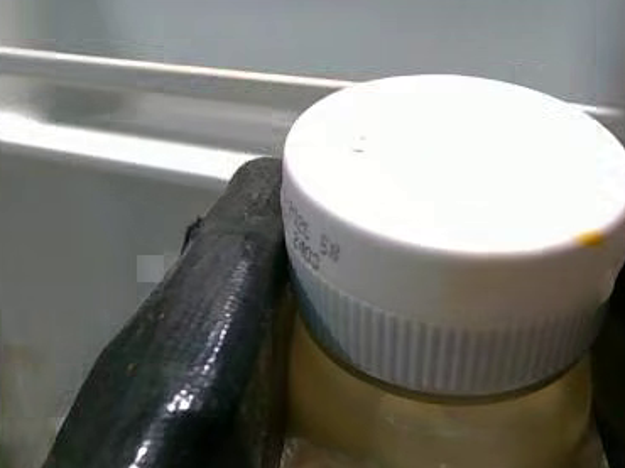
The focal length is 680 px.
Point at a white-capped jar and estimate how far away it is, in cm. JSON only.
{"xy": [456, 206], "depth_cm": 6.2}
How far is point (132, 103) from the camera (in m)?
0.33
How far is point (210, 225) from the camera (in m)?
0.07
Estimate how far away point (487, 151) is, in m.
0.07
